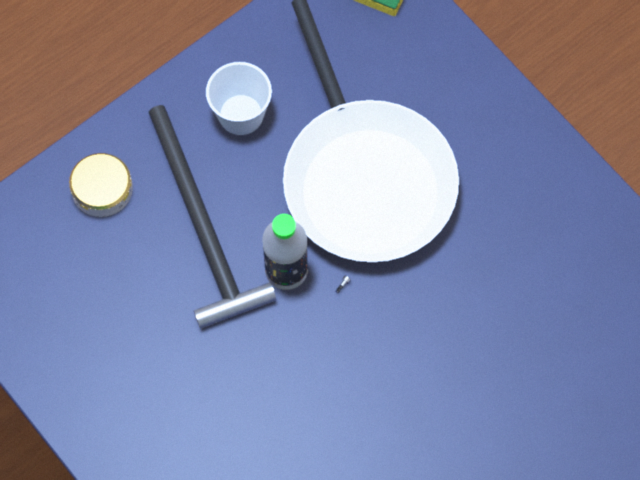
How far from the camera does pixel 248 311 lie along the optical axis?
2.590 meters

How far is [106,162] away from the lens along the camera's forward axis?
8.637 ft

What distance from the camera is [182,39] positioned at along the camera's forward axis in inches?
134.61

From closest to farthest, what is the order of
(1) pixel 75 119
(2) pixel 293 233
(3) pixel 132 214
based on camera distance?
(2) pixel 293 233 → (3) pixel 132 214 → (1) pixel 75 119

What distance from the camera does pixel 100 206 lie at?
2.609 metres

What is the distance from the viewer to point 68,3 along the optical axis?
3.446 metres

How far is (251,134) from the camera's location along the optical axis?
2.686m

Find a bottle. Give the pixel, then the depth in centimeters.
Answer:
(285, 252), 248.5 centimeters

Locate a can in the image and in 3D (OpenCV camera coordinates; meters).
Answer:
(101, 184), at (-0.300, -0.076, 2.620)

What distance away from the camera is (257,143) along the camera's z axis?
2.681 m

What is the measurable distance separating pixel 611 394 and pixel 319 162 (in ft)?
1.691

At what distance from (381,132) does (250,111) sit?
0.188m

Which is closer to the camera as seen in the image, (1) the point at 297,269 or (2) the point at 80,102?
(1) the point at 297,269

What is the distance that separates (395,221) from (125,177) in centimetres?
37.7

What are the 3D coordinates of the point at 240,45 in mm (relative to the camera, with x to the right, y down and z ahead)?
(-114, -279, 2737)

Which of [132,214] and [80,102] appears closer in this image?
[132,214]

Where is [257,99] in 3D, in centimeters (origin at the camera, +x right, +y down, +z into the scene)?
(-8.8, -19.9, 269.3)

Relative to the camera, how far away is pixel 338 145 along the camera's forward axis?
267.5cm

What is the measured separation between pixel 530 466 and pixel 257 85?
2.132 ft
